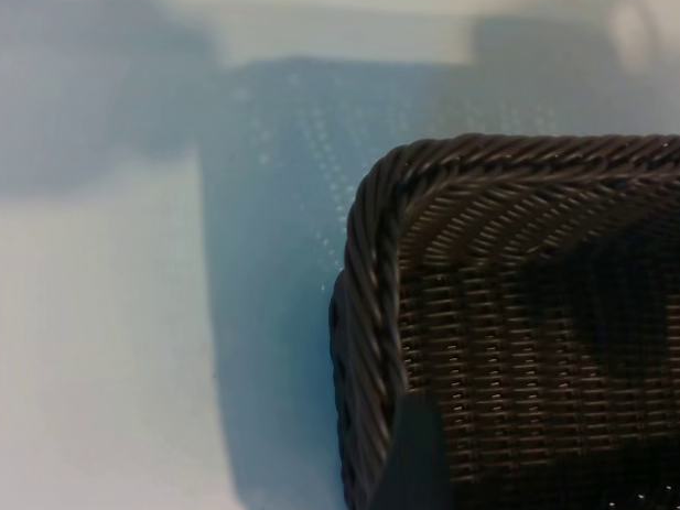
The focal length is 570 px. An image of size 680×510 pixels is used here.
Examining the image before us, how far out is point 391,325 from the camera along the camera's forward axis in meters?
0.159

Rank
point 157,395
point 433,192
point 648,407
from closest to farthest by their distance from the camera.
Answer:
1. point 433,192
2. point 157,395
3. point 648,407

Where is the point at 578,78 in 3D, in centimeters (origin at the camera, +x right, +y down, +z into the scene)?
(12.1, -9.0, 28.8)

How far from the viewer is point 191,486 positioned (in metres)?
0.211

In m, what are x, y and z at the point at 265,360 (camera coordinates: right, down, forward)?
(-0.029, 0.041, 0.223)

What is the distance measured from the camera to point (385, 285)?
15.9cm

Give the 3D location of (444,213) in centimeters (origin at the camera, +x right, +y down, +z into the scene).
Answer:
(3.6, -1.5, 19.6)

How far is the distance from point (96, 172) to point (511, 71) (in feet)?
0.631

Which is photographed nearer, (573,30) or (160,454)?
(160,454)

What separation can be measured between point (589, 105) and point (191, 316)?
0.726ft

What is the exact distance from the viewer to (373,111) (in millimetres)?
244

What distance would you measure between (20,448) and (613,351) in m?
0.244

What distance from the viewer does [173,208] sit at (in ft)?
0.704

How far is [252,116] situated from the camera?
226mm

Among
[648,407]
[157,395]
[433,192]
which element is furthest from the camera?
[648,407]

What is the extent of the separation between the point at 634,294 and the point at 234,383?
0.189m

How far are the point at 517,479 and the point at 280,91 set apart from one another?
191 millimetres

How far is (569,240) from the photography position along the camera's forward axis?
24.2 cm

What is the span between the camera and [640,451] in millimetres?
268

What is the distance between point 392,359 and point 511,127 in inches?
6.22

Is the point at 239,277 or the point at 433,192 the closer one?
the point at 433,192

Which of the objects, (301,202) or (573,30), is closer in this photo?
(301,202)

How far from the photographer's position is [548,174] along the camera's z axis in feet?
0.590
